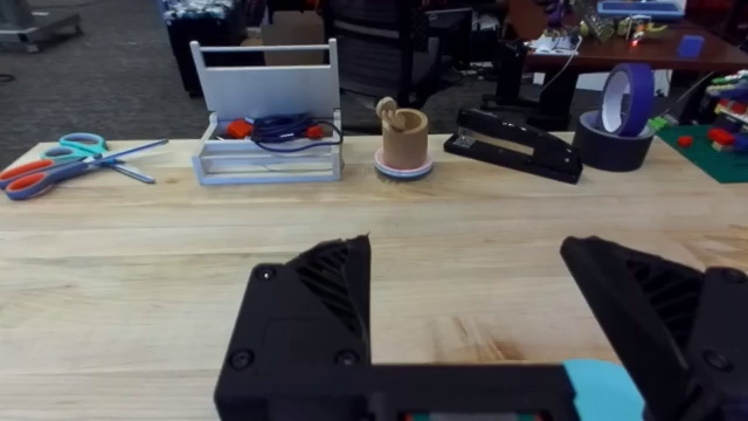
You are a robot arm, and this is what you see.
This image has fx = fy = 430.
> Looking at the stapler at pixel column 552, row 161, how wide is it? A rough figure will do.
about 6cm
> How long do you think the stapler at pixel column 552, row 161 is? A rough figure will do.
about 17cm
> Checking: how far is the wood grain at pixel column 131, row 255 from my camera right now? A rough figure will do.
about 44cm
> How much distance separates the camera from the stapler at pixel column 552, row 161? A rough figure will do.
about 55cm
